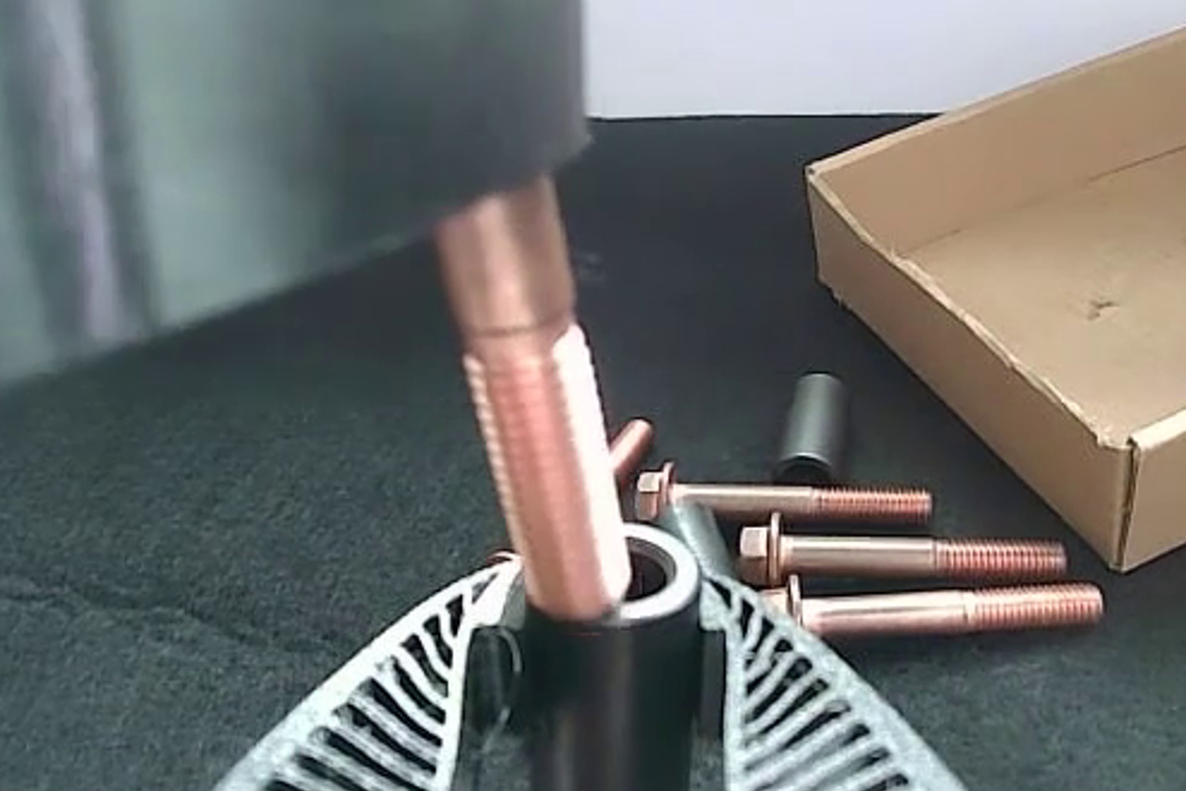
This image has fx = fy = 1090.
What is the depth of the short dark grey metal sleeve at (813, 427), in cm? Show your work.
True span ≈ 1.7 cm
Endpoints: (784, 427), (846, 427)
Apparent span = 846 − 784 = 62 px
Distance = focal length × true span ÷ apparent span = 1090 × 1.7 ÷ 62 = 29.9 cm
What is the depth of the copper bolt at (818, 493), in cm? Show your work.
True span ≈ 7.6 cm
Endpoints: (636, 492), (930, 495)
Apparent span = √((930 − 636)² + (495 − 492)²) = 294 px
Distance = focal length × true span ÷ apparent span = 1090 × 7.6 ÷ 294 = 28.2 cm
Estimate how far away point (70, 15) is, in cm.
5.0
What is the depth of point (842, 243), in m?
0.337
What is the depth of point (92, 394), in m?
0.407
